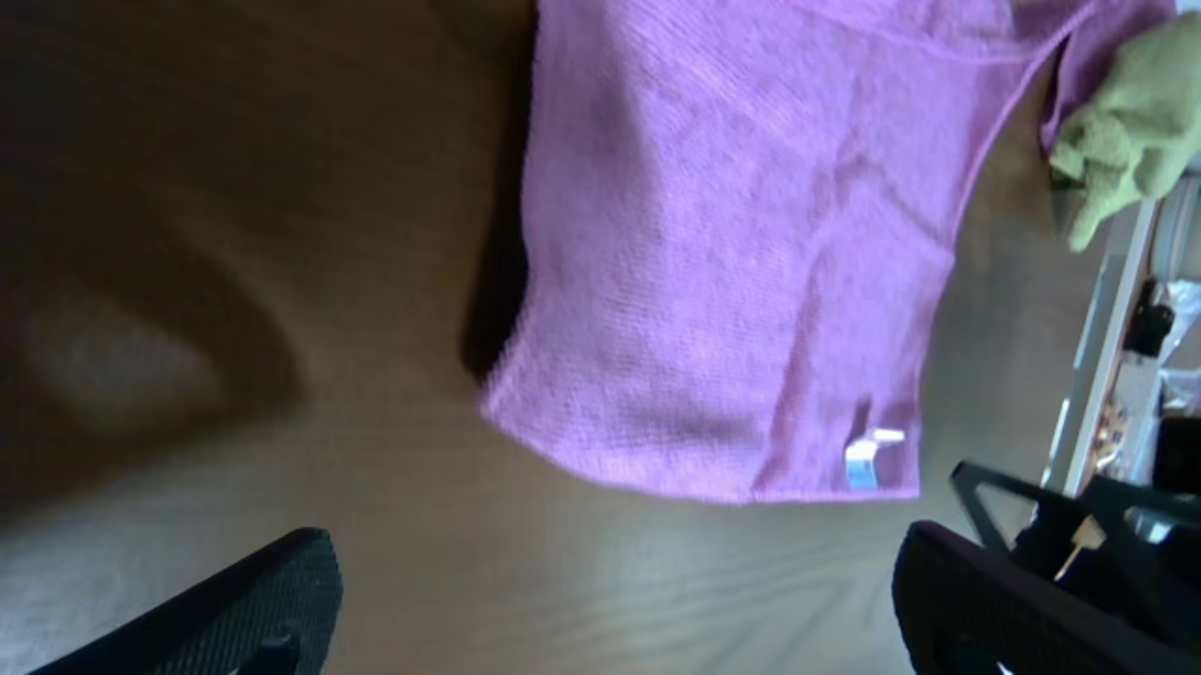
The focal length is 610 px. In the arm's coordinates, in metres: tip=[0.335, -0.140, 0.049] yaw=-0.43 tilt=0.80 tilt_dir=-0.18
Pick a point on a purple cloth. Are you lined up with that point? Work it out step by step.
Purple cloth: pixel (764, 130)
Where the gripper would land if lowered vertically: (408, 434)
Offset right in the image ≈ 0.131 m
Offset up in the image ≈ 0.071 m
Image right, in the arm's axes = (cos(yaw), sin(yaw)) = (cos(-0.43), sin(-0.43)) = (0.909, -0.417)
Image up, in the arm's axes = (-sin(yaw), cos(yaw)) = (0.417, 0.909)
Move = offset right × image right + offset up × image up = 0.131 × (0.909, -0.417) + 0.071 × (0.417, 0.909) = (0.149, 0.010) m
Target = tip + move = (0.335, -0.140) + (0.149, 0.010) = (0.484, -0.130) m
Length of the move = √(0.149² + 0.010²) = 0.149 m
Lined up (within 0.02 m)? 0.149 ≥ 0.02, so no
